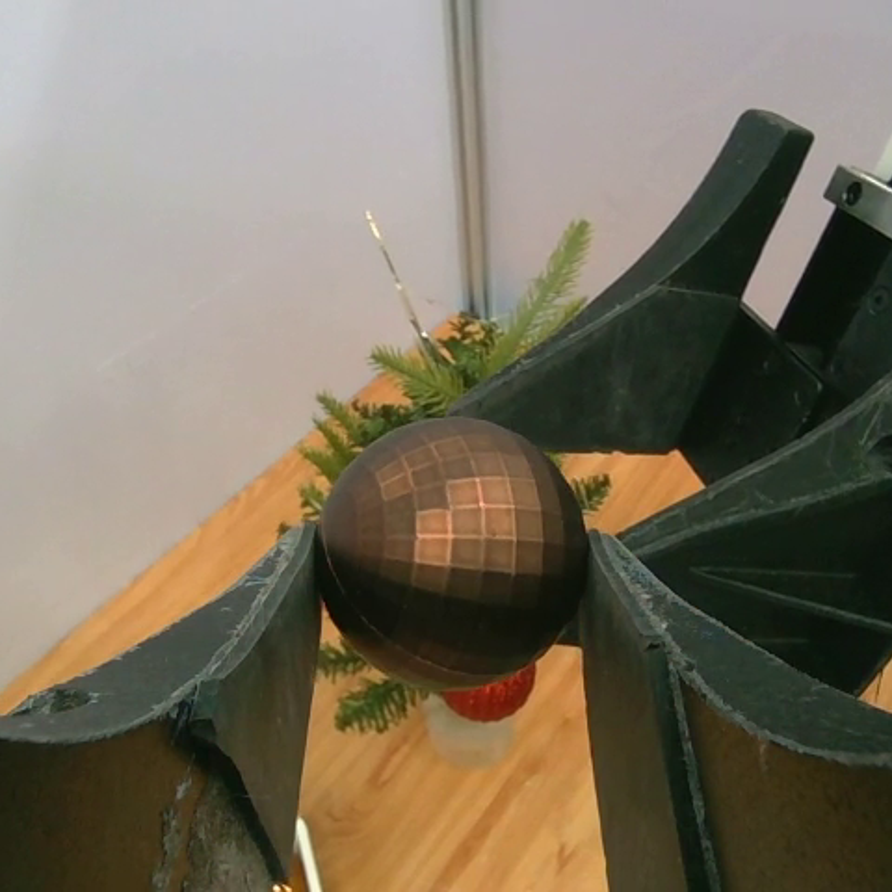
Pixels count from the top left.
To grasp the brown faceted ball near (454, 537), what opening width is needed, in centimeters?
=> Somewhere near 4.3 centimeters.
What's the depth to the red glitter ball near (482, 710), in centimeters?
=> Depth: 43.9 centimeters.
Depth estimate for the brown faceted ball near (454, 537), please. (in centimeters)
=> Close to 12.3 centimeters.
